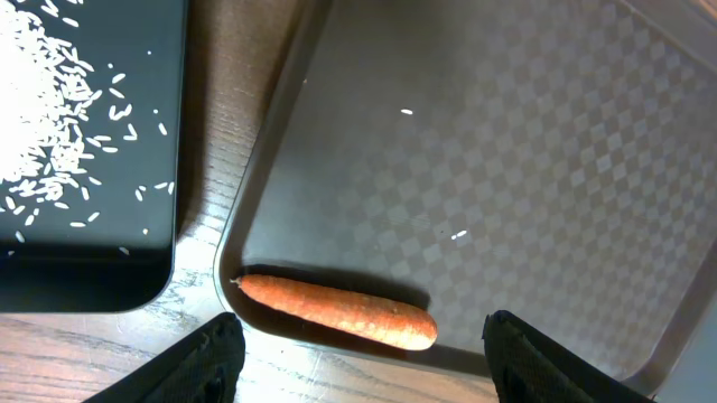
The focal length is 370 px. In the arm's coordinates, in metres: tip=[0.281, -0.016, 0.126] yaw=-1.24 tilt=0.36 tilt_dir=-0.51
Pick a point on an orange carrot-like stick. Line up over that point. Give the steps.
Orange carrot-like stick: pixel (382, 319)
Where the gripper would land: (299, 211)
Error right in the image: about 0.047 m
Error up in the image: about -0.066 m
Image right, in the arm's axes = (cos(yaw), sin(yaw)) = (cos(-1.24), sin(-1.24)) = (0.325, -0.946)
Image up, in the arm's axes = (-sin(yaw), cos(yaw)) = (0.946, 0.325)
Move = error right * image right + error up * image up = 0.047 * (0.325, -0.946) + (-0.066) * (0.946, 0.325) = (-0.047, -0.066) m
Target = tip + move = (0.281, -0.016) + (-0.047, -0.066) = (0.234, -0.082) m
Distance to move = sqrt((-0.047)^2 + (-0.066)^2) = 0.081 m
Lined up before moving (within 0.02 m)? 0.081 >= 0.02, so no
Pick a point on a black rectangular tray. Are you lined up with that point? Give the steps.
Black rectangular tray: pixel (478, 180)
Where the gripper would land: (299, 211)
Error right in the image: about 0.121 m
Error up in the image: about 0.016 m
Image right, in the arm's axes = (cos(yaw), sin(yaw)) = (cos(-1.24), sin(-1.24)) = (0.325, -0.946)
Image up, in the arm's axes = (-sin(yaw), cos(yaw)) = (0.946, 0.325)
Move = error right * image right + error up * image up = 0.121 * (0.325, -0.946) + 0.016 * (0.946, 0.325) = (0.054, -0.109) m
Target = tip + move = (0.281, -0.016) + (0.054, -0.109) = (0.335, -0.125) m
Distance to move = sqrt(0.054^2 + (-0.109)^2) = 0.122 m
Lined up (within 0.02 m)? 0.122 >= 0.02, so no
